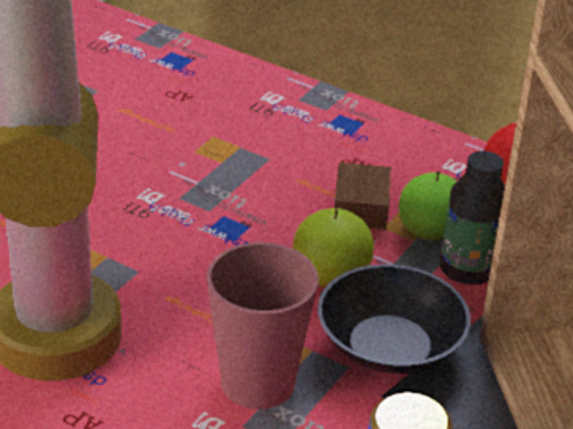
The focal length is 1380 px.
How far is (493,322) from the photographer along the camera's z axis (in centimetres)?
111.9

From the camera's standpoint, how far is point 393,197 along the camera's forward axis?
1297mm

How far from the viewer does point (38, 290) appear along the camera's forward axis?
1.05m

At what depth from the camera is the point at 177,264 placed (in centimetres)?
120.5

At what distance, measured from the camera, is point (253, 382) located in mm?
1045

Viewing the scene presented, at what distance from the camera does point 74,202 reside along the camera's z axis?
987 millimetres

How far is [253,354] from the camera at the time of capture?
102.3cm

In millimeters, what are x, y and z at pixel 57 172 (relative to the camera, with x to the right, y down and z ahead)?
(-160, -29, 970)

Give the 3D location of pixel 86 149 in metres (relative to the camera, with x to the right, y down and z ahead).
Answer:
(-0.141, -0.046, 0.973)

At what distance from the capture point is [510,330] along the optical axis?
112.8 centimetres
